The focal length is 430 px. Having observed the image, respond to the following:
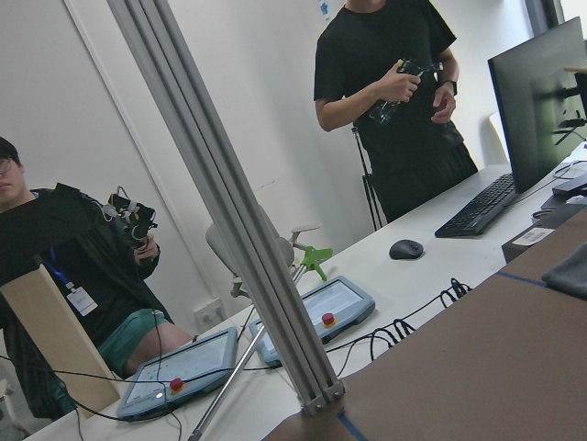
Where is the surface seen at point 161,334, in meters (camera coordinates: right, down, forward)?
(-0.431, 0.365, 1.393)

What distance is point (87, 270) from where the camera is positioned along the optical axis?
140.6cm

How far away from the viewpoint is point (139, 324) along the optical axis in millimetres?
1429

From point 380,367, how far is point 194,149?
43.5 centimetres

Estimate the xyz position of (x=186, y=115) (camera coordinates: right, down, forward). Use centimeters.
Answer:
(-12.8, -12.8, 50.9)

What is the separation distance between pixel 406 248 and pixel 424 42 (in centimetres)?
77.7

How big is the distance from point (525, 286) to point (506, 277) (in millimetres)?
47

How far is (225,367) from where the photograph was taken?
3.271 ft

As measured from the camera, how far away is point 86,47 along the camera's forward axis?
2.269 metres

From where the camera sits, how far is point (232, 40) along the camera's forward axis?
8.376 feet

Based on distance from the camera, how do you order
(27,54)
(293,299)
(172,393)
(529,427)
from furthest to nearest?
(27,54) > (172,393) > (293,299) > (529,427)

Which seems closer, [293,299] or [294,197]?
[293,299]

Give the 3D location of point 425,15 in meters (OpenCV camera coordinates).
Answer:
(0.470, -0.744, 1.526)

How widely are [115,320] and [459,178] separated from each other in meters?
1.351

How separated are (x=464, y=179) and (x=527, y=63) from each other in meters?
0.716

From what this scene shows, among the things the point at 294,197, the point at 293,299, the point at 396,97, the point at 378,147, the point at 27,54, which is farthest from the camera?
the point at 294,197

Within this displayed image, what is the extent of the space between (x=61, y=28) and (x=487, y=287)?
2.424m

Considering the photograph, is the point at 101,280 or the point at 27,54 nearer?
the point at 101,280

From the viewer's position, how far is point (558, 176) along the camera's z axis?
1.341 metres

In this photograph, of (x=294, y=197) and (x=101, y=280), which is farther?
(x=294, y=197)

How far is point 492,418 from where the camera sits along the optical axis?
1.655 feet

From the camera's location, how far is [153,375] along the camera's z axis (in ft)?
3.626

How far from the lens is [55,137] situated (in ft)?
7.458
